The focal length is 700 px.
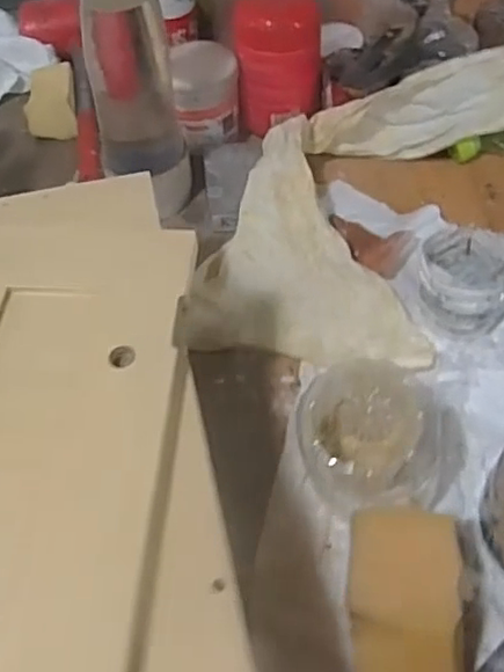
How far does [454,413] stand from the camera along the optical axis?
1.723 feet

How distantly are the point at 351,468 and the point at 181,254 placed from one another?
0.164m

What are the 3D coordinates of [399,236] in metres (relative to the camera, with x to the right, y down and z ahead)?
(0.130, -0.089, 0.623)

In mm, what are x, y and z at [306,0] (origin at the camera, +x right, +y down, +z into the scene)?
(51, -312, 624)

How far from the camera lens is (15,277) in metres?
0.426

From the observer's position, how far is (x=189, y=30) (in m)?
0.683

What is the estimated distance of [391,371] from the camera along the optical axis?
1.489 ft

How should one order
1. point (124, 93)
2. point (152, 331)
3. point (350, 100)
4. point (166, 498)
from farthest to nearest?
1. point (350, 100)
2. point (124, 93)
3. point (152, 331)
4. point (166, 498)

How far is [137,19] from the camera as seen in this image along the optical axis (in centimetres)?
48.4

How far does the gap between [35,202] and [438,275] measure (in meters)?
0.295

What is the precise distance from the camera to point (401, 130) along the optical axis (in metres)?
0.673

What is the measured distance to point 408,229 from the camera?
24.53 inches

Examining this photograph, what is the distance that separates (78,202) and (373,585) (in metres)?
0.304

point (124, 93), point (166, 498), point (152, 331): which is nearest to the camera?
point (166, 498)

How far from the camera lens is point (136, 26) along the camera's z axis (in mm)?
487

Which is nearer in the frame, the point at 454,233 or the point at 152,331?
the point at 152,331

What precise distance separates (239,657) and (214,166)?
0.455 m

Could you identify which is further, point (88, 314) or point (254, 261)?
point (254, 261)

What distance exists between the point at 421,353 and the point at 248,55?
31.7 cm

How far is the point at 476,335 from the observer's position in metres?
0.562

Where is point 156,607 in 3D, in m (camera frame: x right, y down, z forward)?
(-0.042, 0.118, 0.326)

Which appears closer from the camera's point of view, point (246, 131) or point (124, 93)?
point (124, 93)

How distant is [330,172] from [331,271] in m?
0.143
